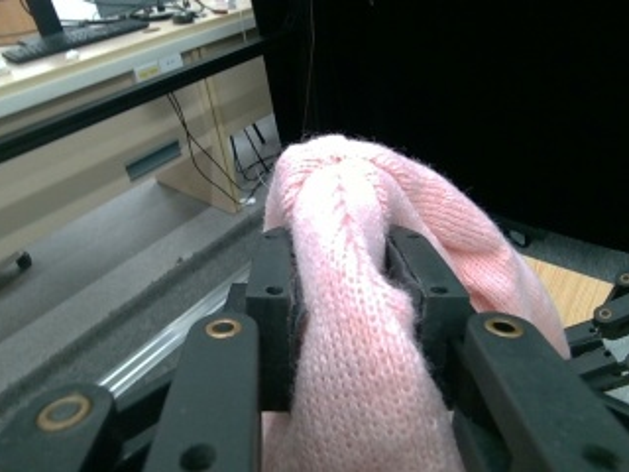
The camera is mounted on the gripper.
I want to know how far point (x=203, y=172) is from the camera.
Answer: around 165.1cm
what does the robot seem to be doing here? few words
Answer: gripping and lifting a garment
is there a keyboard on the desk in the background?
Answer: Yes, there's a dark keyboard at the upper left.
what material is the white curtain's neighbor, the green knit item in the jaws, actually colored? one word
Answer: Pink
